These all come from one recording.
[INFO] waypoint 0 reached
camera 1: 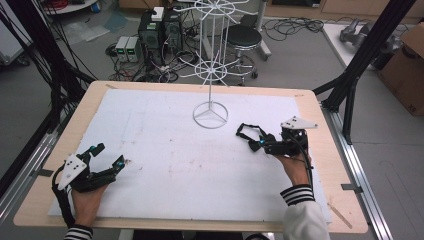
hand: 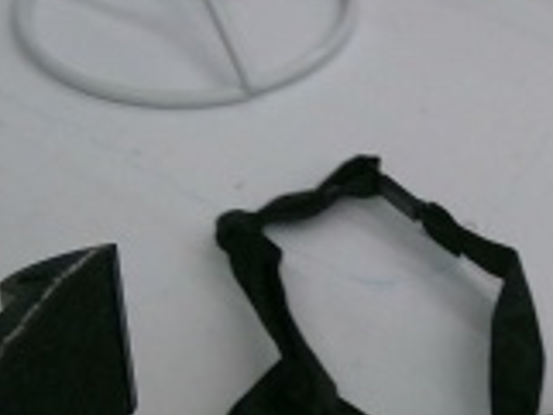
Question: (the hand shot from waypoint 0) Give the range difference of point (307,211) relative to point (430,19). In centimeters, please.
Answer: -7.6 centimetres

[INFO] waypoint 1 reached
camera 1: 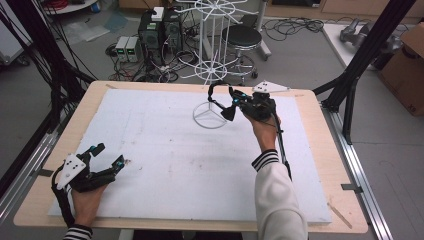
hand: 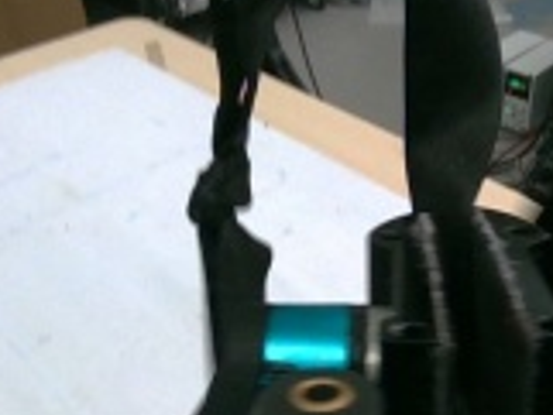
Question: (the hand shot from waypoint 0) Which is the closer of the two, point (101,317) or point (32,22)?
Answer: point (101,317)

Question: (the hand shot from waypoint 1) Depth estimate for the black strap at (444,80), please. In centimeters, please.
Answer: 10.2 centimetres

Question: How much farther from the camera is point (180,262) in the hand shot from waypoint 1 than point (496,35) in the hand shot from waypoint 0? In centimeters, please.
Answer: 8.2 centimetres

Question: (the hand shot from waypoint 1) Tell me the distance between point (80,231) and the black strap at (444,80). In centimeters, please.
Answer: 34.2 centimetres

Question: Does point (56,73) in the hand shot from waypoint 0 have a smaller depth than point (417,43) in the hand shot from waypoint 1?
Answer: no

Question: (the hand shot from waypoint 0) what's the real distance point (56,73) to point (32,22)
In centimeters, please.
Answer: 3.6 centimetres

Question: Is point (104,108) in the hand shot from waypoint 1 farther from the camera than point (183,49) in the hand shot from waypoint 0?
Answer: yes

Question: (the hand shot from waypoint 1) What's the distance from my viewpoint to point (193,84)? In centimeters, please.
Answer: 57.4 centimetres

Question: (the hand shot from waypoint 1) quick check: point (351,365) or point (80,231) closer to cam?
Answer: point (351,365)

